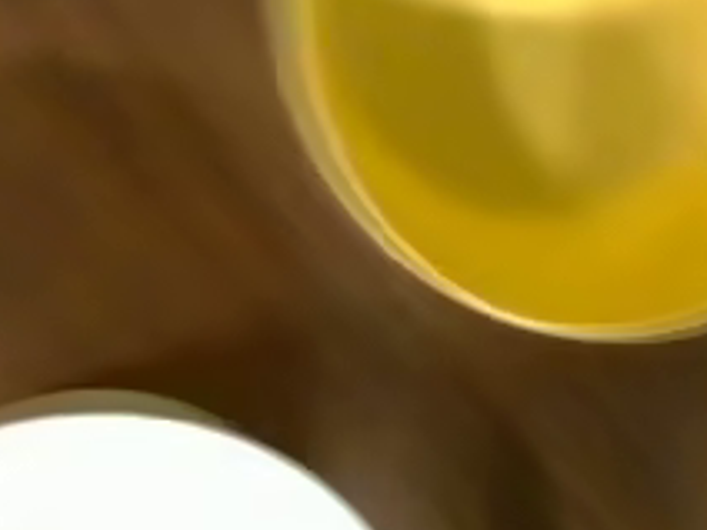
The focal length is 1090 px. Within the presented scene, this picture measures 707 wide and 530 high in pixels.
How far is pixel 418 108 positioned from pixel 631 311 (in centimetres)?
6.1

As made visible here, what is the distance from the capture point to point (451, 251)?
0.208m

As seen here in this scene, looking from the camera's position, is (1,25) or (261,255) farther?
(261,255)

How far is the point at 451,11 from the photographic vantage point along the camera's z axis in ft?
0.723

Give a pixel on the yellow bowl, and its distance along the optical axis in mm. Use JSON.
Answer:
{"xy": [628, 28], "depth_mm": 228}

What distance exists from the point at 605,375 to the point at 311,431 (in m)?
0.068

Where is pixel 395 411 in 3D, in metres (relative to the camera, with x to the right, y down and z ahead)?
(0.009, 0.032, 0.237)

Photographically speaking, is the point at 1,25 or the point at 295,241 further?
the point at 295,241

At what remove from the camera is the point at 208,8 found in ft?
0.691

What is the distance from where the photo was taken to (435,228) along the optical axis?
214mm

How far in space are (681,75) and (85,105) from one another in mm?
122

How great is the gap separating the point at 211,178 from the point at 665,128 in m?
0.095

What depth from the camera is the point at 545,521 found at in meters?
0.252

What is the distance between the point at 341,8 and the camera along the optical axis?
215mm

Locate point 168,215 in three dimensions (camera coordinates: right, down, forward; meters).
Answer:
(-0.037, -0.010, 0.217)

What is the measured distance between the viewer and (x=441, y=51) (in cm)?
22.2

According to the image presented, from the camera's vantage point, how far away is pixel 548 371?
24.4 centimetres

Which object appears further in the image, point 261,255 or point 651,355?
point 651,355
